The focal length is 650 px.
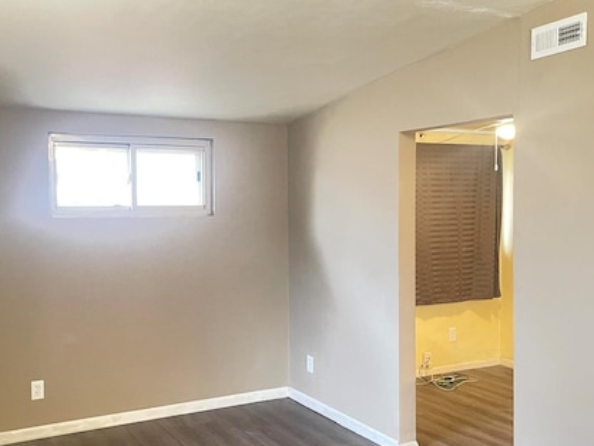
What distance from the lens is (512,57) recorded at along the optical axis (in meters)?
3.09

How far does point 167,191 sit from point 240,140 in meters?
0.65

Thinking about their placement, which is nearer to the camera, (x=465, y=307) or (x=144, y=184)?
(x=144, y=184)

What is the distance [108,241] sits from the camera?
14.0 ft

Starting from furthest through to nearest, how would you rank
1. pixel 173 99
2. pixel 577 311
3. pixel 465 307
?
pixel 465 307, pixel 173 99, pixel 577 311

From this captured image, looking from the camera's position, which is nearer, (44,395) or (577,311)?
(577,311)

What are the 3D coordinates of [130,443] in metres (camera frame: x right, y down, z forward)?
(-1.03, 1.37, 3.99)

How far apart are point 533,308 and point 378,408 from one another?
1.38 m

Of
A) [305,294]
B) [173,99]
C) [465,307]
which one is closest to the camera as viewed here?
[173,99]

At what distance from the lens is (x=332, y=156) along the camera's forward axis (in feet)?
14.3

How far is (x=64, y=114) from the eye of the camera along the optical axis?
13.5 ft

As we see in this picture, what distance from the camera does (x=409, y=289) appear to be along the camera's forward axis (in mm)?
3803

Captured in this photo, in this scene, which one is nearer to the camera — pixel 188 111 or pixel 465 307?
pixel 188 111

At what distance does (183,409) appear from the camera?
454 cm

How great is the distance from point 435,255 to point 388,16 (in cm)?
294

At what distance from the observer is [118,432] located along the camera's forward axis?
419 cm

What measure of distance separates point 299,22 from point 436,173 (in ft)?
9.25

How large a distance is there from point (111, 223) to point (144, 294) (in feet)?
1.74

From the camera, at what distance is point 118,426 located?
4.29 metres

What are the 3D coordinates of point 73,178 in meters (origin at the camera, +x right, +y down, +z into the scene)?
(-1.47, -0.29, 4.24)

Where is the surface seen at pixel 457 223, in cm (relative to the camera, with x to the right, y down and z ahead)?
(138, 0, 561)

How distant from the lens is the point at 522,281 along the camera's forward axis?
3032 millimetres

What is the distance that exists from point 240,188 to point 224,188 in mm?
122
